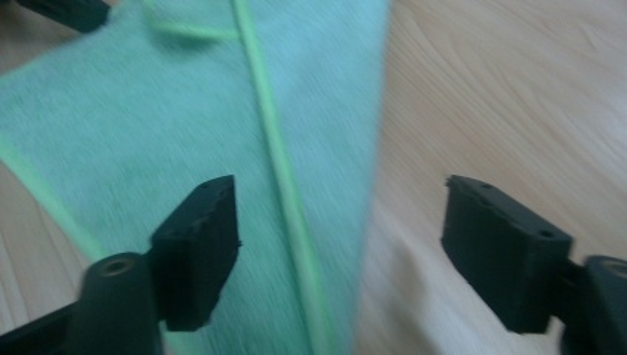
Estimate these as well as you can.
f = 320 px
Seen from the camera, the point at (139, 37) lies at a depth of 20 centimeters.
Seen from the camera, the point at (361, 274) lies at a depth of 13 centimeters.
Seen from the camera, the point at (615, 123) lies at a depth of 15 centimeters.
Seen from the camera, the point at (119, 278) lies at a depth of 6 centimeters.
Seen from the camera, the point at (354, 173) lies at a depth of 15 centimeters.
Seen from the camera, the point at (157, 271) lies at a depth of 7 centimeters.
